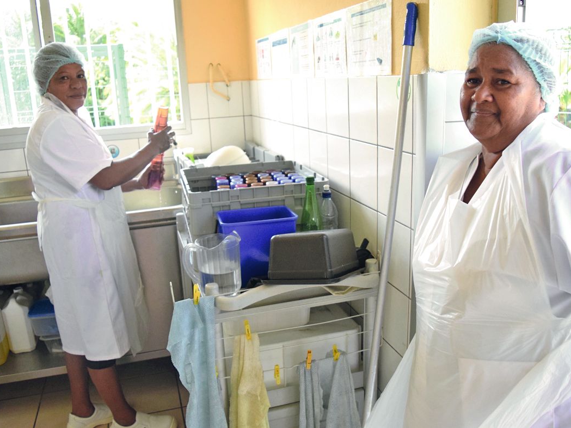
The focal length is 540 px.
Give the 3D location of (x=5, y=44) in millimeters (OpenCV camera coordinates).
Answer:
(-1278, -774, 2460)

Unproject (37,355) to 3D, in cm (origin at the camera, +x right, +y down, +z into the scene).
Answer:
(-100, 57, 217)

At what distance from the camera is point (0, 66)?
8.14 feet

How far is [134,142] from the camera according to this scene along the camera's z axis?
2.65 metres

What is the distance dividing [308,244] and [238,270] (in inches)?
8.0

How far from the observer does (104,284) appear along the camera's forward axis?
1791 millimetres

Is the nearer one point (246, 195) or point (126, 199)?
point (246, 195)

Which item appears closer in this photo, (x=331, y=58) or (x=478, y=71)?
(x=478, y=71)

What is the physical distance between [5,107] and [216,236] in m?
1.60

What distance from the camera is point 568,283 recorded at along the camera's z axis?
0.88m

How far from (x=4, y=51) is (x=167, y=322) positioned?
1463mm

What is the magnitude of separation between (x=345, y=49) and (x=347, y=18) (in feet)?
0.29

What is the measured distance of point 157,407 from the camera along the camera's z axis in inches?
82.3

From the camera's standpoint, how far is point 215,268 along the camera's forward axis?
1421 millimetres

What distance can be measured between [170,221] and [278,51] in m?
0.82

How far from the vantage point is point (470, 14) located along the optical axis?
1257mm

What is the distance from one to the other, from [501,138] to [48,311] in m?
1.80

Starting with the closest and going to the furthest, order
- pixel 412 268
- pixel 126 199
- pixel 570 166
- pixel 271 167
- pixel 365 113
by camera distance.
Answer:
1. pixel 570 166
2. pixel 412 268
3. pixel 365 113
4. pixel 271 167
5. pixel 126 199

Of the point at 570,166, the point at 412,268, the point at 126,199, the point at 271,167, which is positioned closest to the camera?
the point at 570,166

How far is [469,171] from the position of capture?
1.11m

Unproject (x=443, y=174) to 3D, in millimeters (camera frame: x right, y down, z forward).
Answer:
(338, -84, 1150)

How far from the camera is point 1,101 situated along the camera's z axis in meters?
2.50

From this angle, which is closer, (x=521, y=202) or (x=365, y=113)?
(x=521, y=202)
